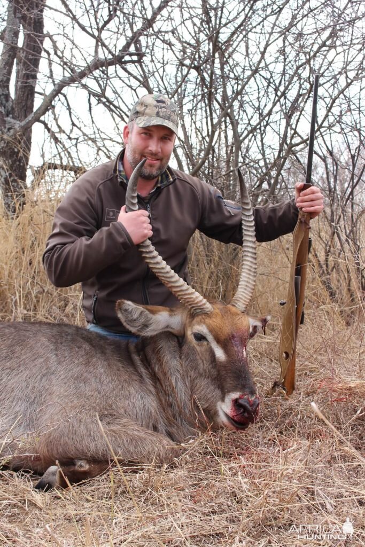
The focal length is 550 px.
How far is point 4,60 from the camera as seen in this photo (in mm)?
8141

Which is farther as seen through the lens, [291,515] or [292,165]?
[292,165]

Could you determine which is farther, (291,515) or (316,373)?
(316,373)

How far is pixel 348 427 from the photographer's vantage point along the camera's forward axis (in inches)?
148

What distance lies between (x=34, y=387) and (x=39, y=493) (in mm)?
778

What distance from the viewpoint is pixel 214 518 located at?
269 cm

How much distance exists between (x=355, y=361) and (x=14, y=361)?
276 cm

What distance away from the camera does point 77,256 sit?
3.94m

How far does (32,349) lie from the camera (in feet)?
12.6

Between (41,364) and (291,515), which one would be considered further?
(41,364)

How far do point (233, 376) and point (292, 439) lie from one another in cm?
61

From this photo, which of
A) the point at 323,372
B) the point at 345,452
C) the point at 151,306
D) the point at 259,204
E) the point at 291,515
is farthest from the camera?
the point at 259,204

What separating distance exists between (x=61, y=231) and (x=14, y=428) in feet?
4.98

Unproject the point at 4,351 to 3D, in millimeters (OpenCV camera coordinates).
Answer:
(-1245, 542, 3816)

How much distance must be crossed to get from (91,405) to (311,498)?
1.47 m

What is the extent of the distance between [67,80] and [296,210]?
141 inches

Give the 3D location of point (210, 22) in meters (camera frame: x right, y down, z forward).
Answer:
(0.29, -2.67, 5.80)

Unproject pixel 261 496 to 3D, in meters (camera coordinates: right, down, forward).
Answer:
(0.40, 1.13, 2.78)

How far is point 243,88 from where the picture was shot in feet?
20.0

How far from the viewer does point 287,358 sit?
436cm

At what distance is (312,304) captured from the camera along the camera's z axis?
234 inches

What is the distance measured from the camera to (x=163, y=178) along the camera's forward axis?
15.7 feet

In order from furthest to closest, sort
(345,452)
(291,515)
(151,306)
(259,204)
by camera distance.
(259,204), (151,306), (345,452), (291,515)
